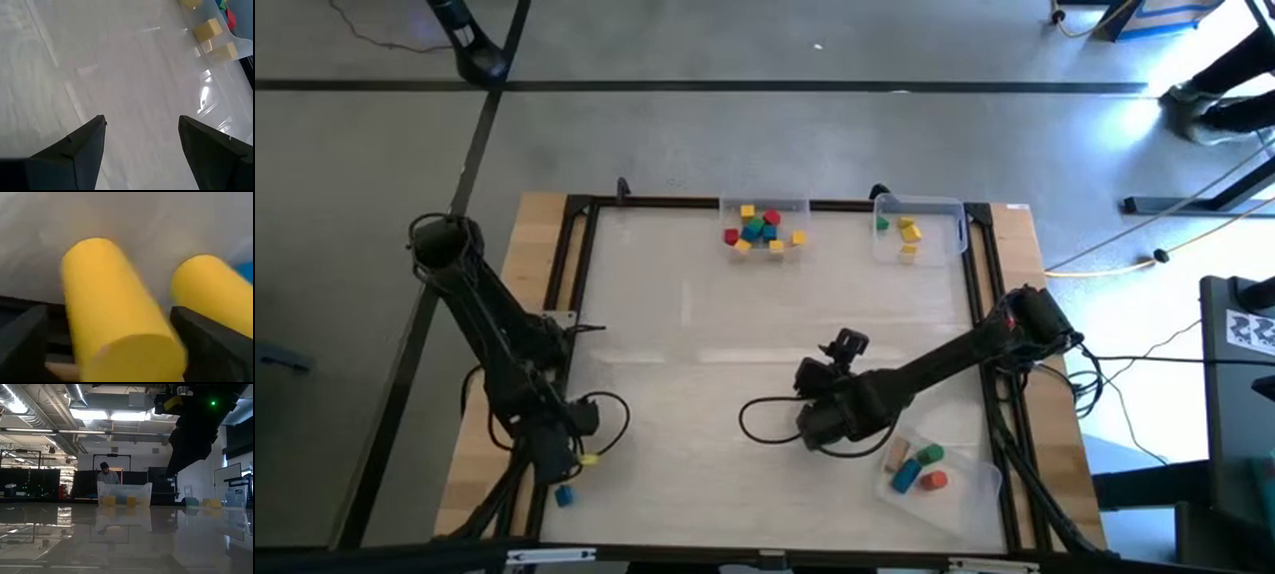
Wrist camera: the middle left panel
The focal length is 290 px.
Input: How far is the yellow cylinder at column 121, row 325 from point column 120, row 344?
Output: 0.5 cm
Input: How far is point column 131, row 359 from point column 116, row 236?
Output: 6.1 cm
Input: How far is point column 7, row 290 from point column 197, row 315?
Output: 8.2 cm
